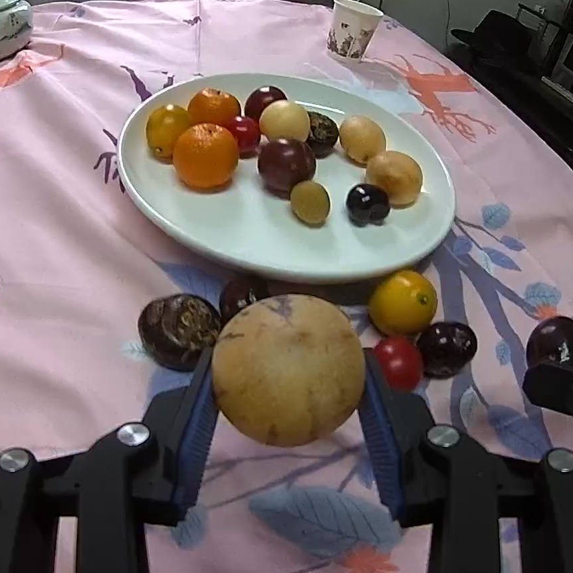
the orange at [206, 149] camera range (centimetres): 26.4
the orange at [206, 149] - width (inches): 1.8
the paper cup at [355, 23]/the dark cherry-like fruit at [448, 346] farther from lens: paper cup
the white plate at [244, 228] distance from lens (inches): 10.5
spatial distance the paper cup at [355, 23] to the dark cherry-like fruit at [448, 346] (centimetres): 45.1
